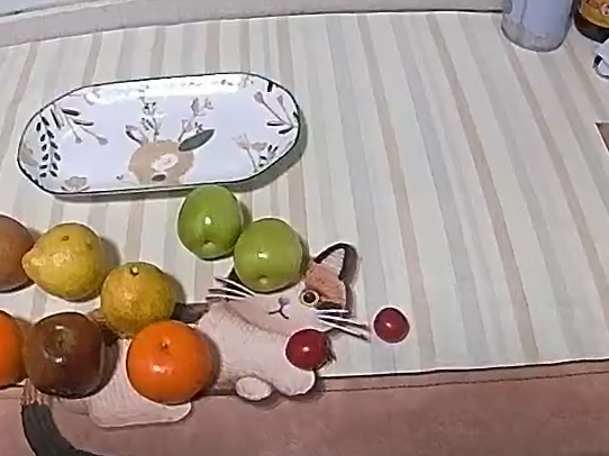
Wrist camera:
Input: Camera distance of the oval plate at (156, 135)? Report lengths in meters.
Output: Estimated at 0.689 m.
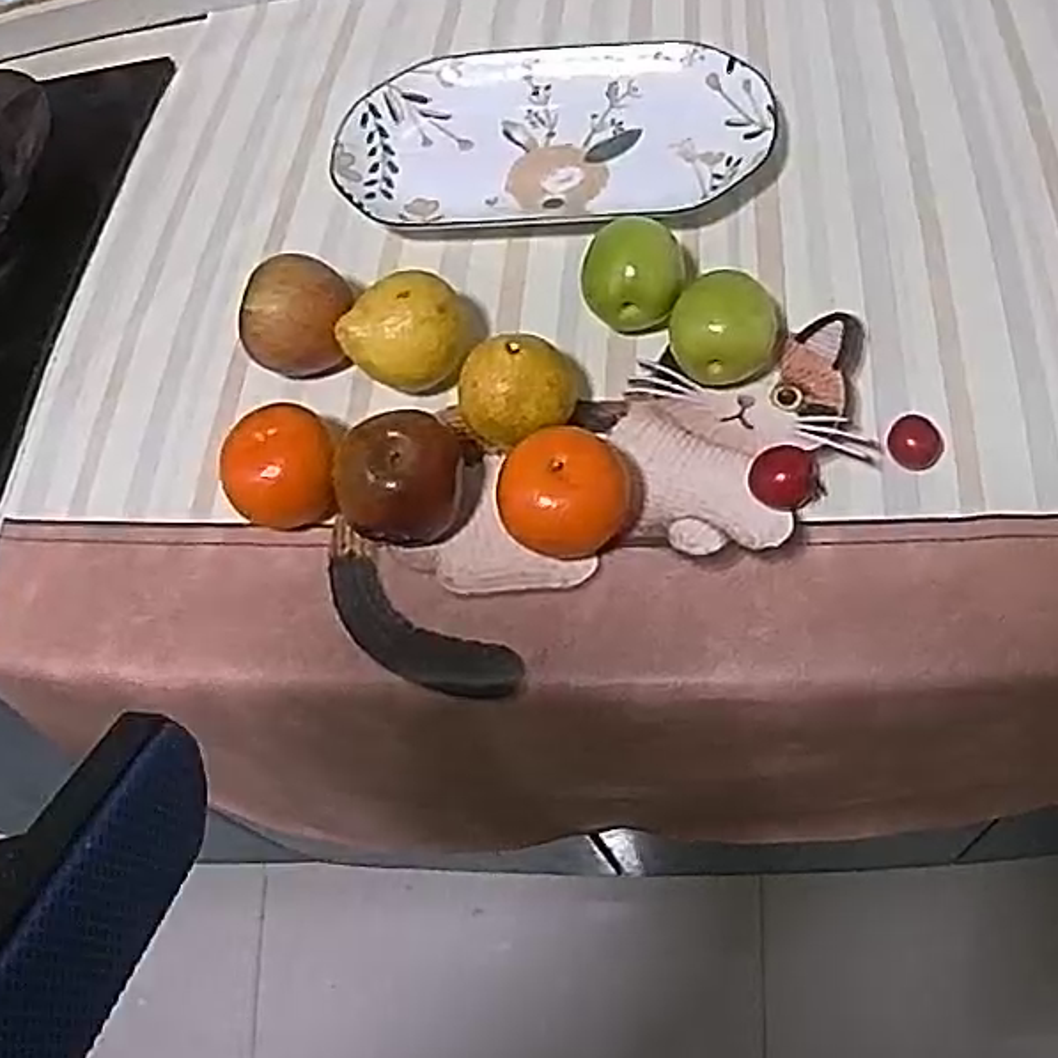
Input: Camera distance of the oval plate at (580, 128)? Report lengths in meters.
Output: Estimated at 0.688 m.
